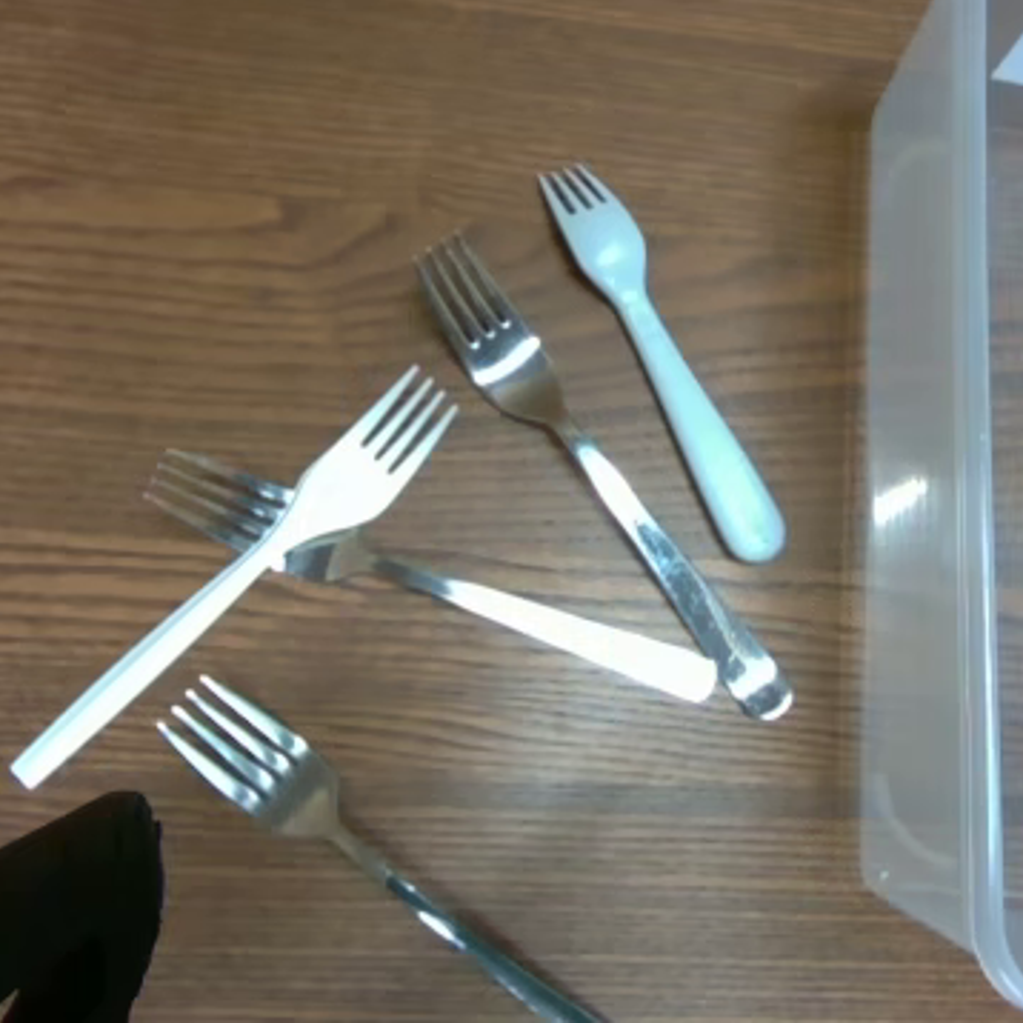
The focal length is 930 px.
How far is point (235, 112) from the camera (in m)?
0.329
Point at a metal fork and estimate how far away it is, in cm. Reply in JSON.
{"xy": [495, 347], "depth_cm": 31.5}
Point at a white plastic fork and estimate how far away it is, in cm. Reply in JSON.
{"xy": [592, 218], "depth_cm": 32.8}
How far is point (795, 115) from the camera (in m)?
0.363
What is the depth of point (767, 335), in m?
0.339
